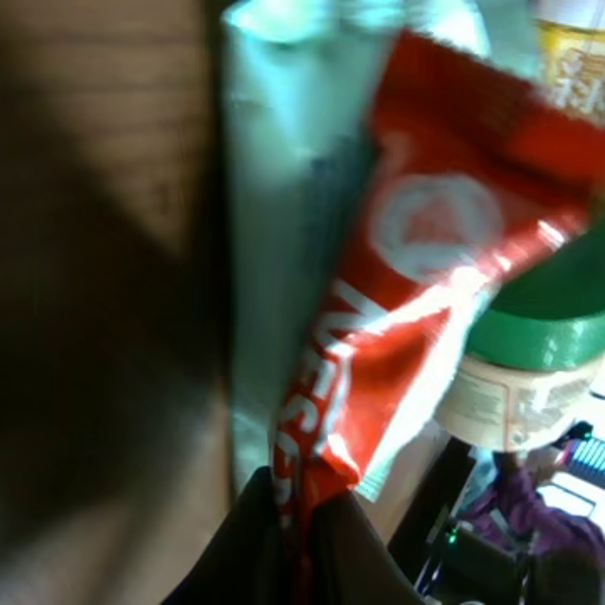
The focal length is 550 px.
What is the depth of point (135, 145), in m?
0.065
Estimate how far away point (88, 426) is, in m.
0.077
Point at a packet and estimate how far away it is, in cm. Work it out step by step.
Location: (496, 168)
Edge pixels: (343, 489), (522, 81)
Apparent size = sqrt((522 - 343)^2 + (489 - 81)^2) = 446 px
Actual size ≈ 6.1 cm
Distance = focal length * actual size / apparent size = 550 * 6.1 / 446 = 7.5 cm
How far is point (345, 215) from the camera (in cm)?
7.6
